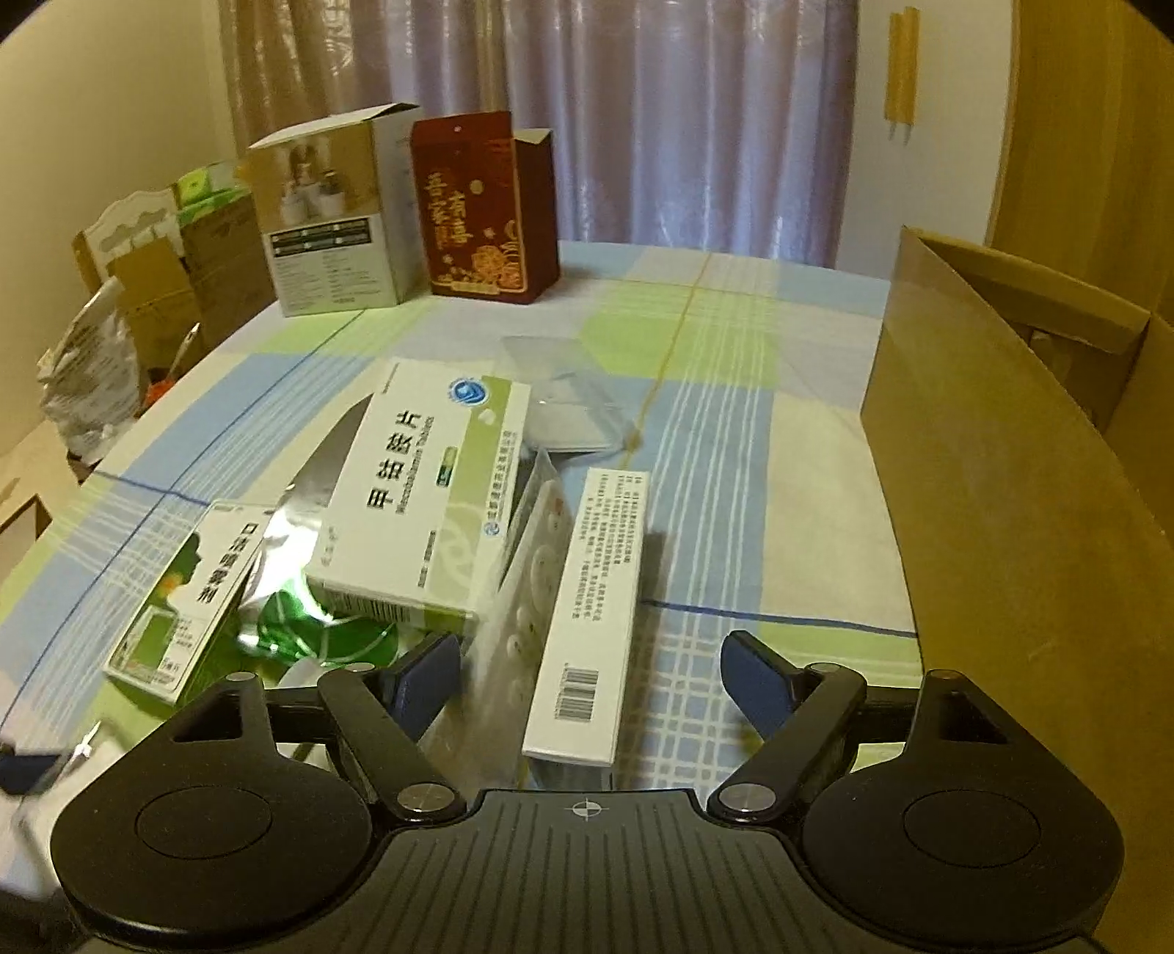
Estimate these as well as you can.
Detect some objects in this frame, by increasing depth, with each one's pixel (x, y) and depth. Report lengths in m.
narrow white medicine box: [570, 741], 0.146 m
white green medicine box: [180, 641], 0.176 m
silver green foil packet: [281, 620], 0.195 m
white green medicine box: [417, 517], 0.201 m
clear plastic container: [574, 408], 0.324 m
large brown cardboard box: [334, 194], 0.381 m
large brown cardboard box: [221, 280], 0.894 m

